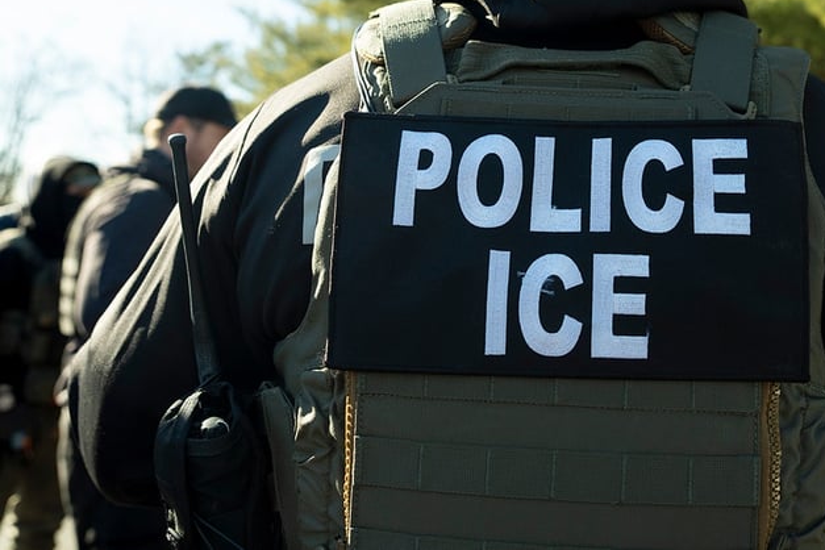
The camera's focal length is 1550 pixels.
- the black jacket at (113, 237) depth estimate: 290.9 centimeters
